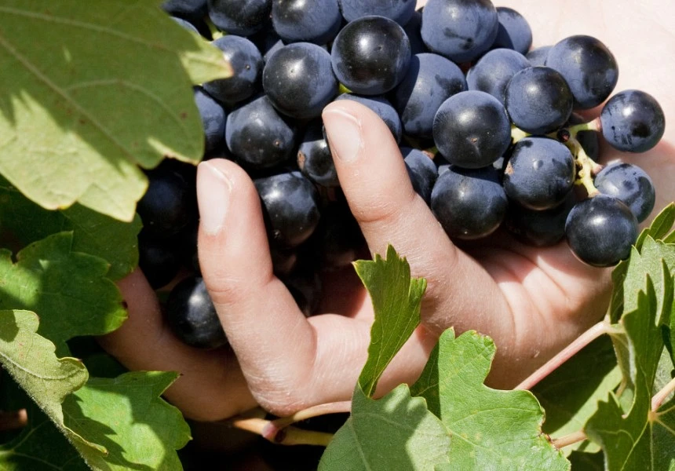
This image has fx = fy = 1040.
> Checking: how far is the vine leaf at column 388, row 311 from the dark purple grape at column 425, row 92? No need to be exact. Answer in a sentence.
The distance of the vine leaf at column 388, row 311 from the dark purple grape at column 425, row 92 is about 4 centimetres.
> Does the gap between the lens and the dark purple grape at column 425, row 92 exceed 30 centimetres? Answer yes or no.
no
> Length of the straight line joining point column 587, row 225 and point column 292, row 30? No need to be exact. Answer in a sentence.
As the crow flies, point column 587, row 225 to point column 292, row 30 is 7 centimetres.
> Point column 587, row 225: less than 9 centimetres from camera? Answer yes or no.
no
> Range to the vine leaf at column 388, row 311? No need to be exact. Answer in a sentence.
The image puts the vine leaf at column 388, row 311 at a depth of 18 centimetres.
